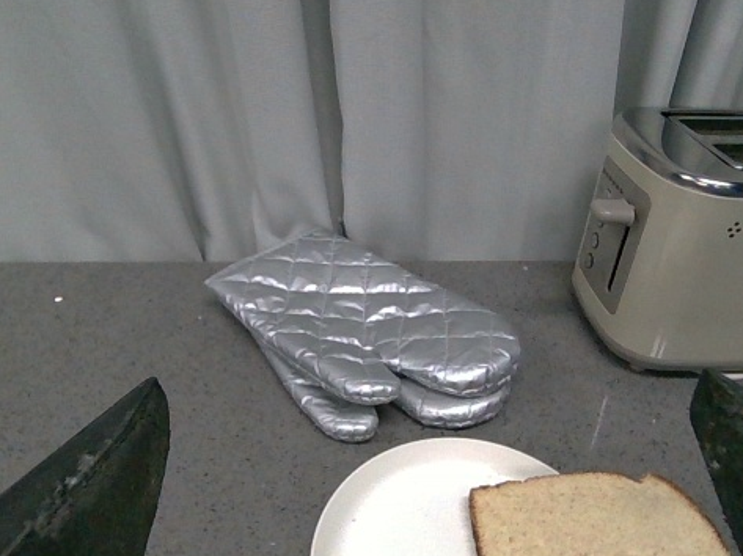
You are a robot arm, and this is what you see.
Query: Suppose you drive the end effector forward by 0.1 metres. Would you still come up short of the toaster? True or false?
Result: True
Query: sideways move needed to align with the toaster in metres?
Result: 0.254 metres right
